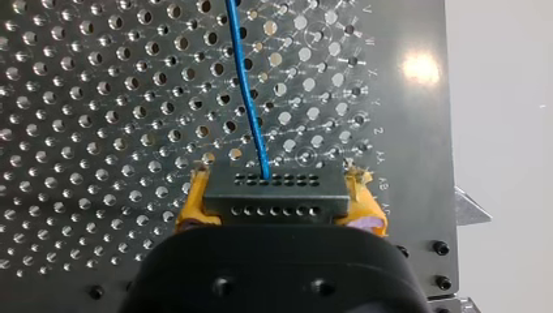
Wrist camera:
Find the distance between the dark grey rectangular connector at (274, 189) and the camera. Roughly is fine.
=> 0.12 metres.
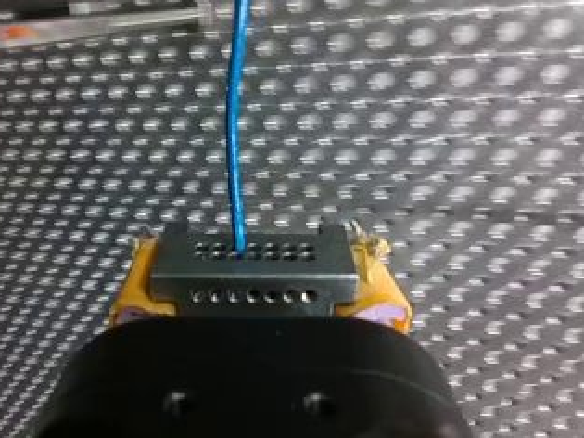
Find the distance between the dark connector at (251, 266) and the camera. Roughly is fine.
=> 0.12 metres.
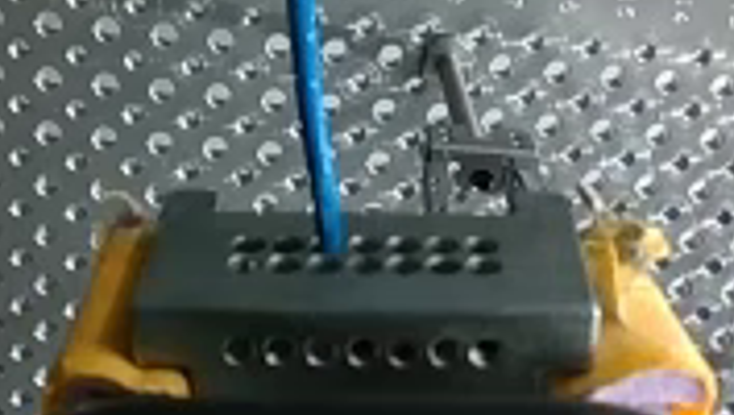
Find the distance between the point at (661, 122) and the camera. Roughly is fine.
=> 0.45 metres.
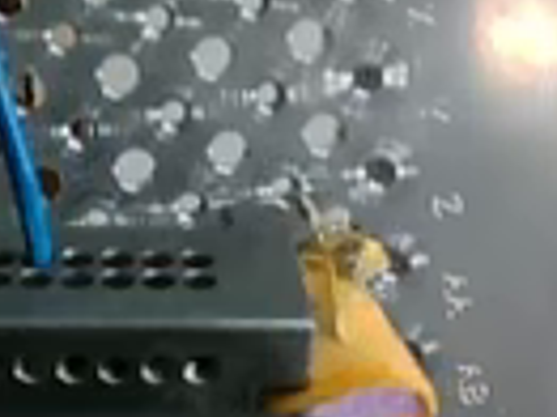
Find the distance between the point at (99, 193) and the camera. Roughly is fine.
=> 0.27 metres.
